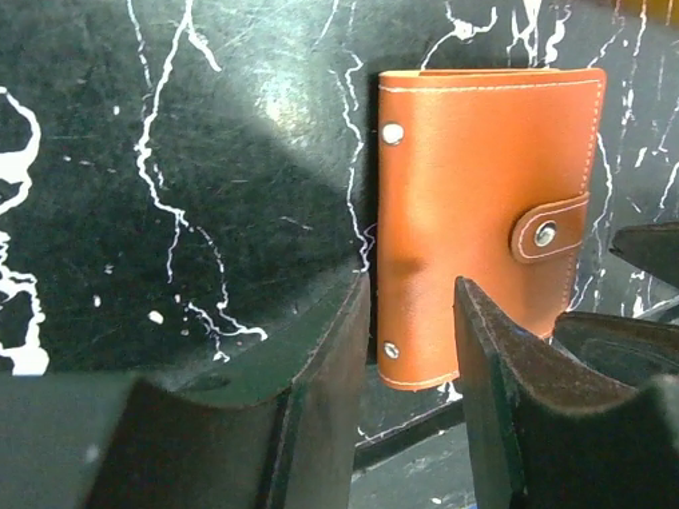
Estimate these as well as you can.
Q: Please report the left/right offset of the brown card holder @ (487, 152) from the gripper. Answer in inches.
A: right: 0.9
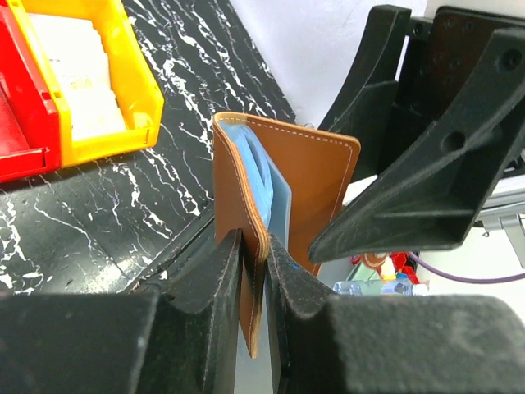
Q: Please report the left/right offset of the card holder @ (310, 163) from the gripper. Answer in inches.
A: right: 1.2
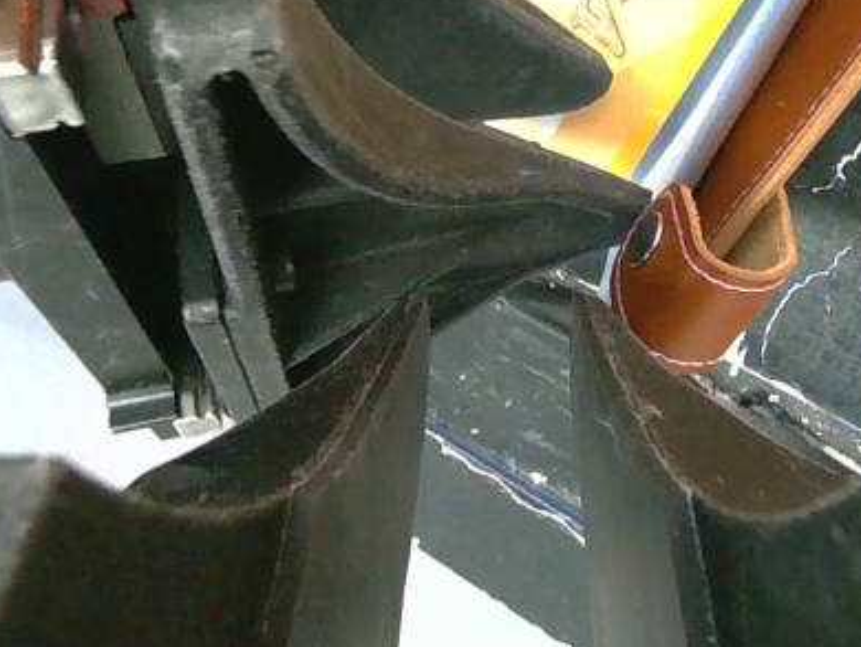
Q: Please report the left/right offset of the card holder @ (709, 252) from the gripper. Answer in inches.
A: right: 1.4
